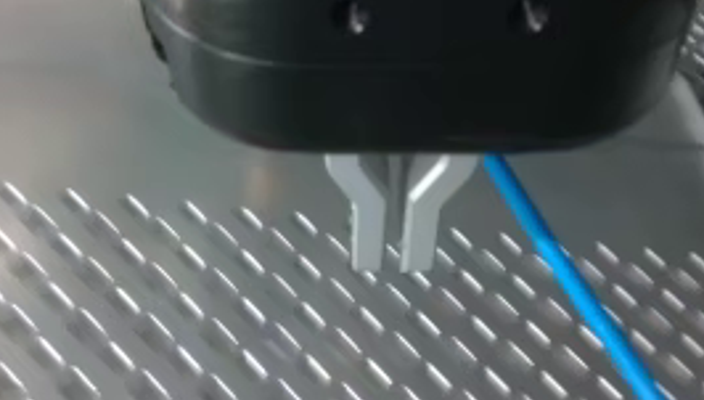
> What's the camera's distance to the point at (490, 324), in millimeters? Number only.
280
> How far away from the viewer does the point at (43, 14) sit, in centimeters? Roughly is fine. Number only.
34
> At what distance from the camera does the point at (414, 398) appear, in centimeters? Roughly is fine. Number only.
25
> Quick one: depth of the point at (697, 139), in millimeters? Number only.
384
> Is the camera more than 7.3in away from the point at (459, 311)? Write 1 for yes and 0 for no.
1
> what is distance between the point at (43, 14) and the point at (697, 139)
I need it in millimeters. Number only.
301
